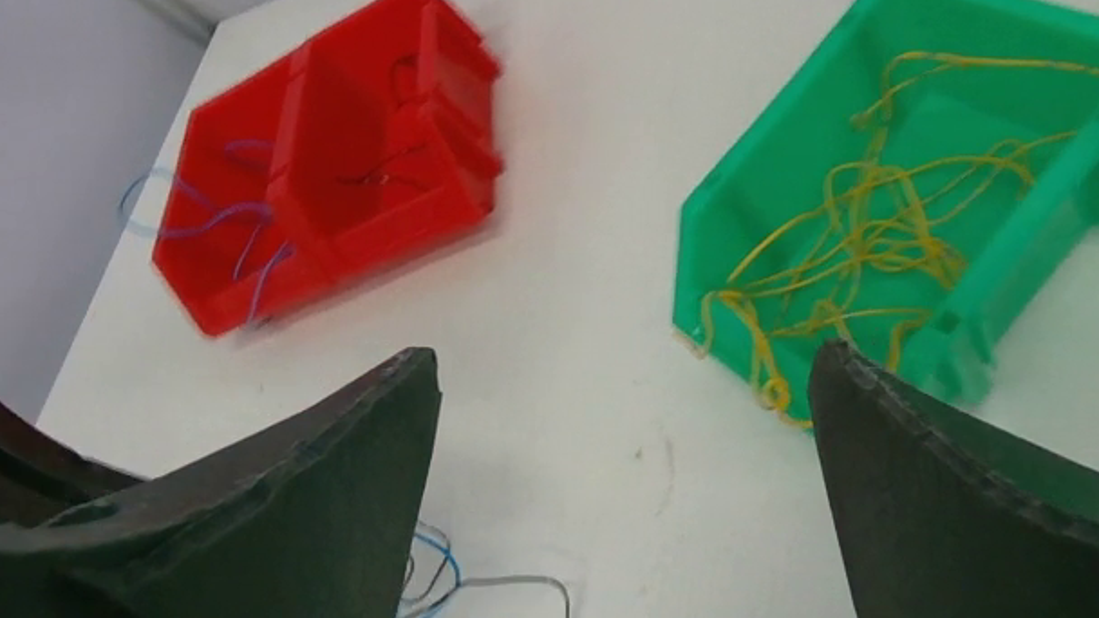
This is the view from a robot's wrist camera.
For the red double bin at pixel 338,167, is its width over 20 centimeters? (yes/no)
yes
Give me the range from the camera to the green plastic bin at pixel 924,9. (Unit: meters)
0.330 meters
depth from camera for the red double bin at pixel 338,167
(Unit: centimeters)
53.3 centimeters
